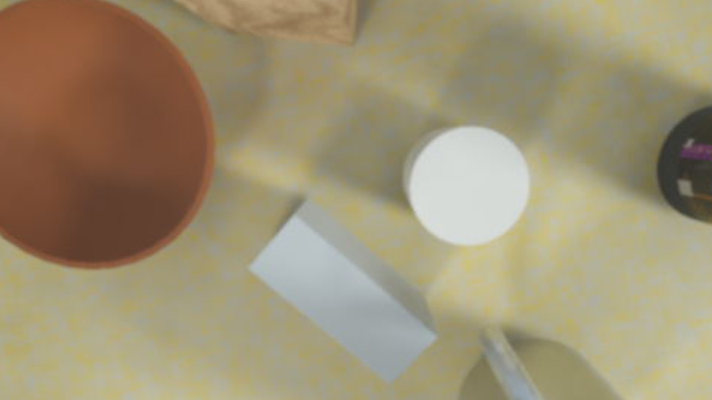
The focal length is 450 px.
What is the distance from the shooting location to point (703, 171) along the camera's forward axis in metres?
0.178

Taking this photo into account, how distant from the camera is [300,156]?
213 mm

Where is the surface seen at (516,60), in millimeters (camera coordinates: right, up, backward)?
(73, 64, -203)

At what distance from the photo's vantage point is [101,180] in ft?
0.701

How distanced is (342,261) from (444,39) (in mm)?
110

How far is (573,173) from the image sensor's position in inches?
8.27

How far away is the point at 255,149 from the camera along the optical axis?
21.3 cm

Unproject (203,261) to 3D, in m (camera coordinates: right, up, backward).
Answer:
(-0.075, -0.030, -0.223)

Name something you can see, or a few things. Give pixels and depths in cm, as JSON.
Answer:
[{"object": "bowl", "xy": [77, 131], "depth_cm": 21.0}, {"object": "cylinder", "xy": [466, 183], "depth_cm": 17.3}, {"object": "block", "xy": [347, 291], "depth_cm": 17.8}]

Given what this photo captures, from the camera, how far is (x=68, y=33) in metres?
0.193

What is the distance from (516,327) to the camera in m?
0.223

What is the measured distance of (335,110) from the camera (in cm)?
20.9

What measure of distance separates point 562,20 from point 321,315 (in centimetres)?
16.8

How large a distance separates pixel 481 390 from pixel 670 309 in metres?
0.105
